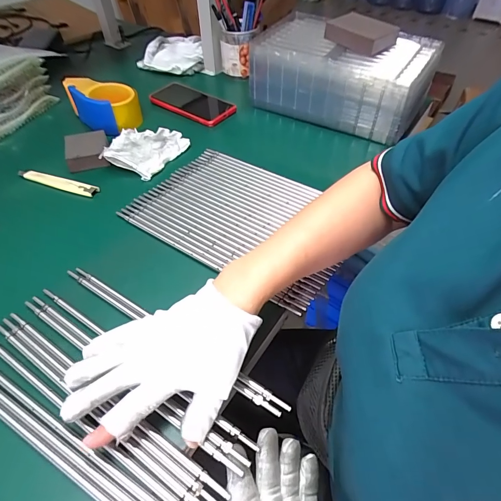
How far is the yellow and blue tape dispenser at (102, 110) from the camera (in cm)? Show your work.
Edges: (69, 100), (141, 112)
Actual span ≈ 13.1 cm
Span in pixels = √((141 - 69)² + (112 - 100)²) = 73 px
Focal length ≈ 340 px
Depth = focal length · actual span / span in pixels = 340 · 13.1 / 73 = 61.0 cm
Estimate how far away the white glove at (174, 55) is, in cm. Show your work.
Edges: (136, 63), (203, 63)
Actual span ≈ 15.2 cm
Span in pixels = 203 - 136 = 67 px
Depth = focal length · actual span / span in pixels = 340 · 15.2 / 67 = 77.1 cm
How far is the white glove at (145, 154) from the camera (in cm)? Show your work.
Edges: (104, 148), (188, 148)
Actual span ≈ 13.5 cm
Span in pixels = 188 - 104 = 84 px
Depth = focal length · actual span / span in pixels = 340 · 13.5 / 84 = 54.6 cm
